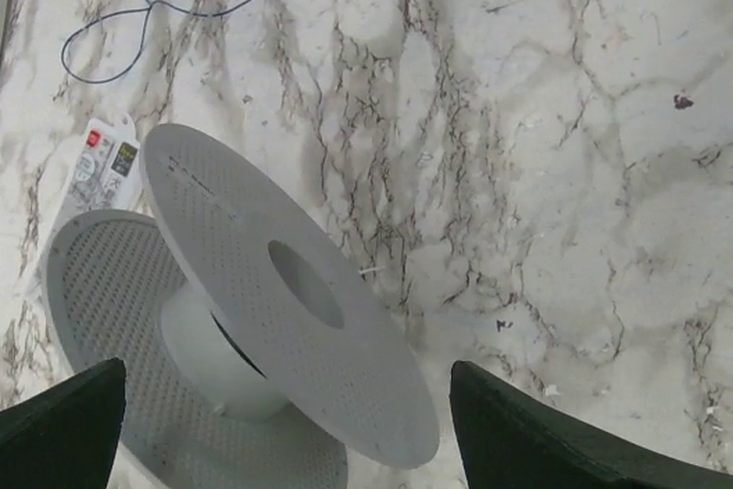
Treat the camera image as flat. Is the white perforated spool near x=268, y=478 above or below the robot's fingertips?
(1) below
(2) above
1
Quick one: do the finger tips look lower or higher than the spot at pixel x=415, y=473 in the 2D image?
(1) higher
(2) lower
1
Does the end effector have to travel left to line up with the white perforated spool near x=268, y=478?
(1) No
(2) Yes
2
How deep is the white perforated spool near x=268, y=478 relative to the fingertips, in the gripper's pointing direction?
0.018 meters.
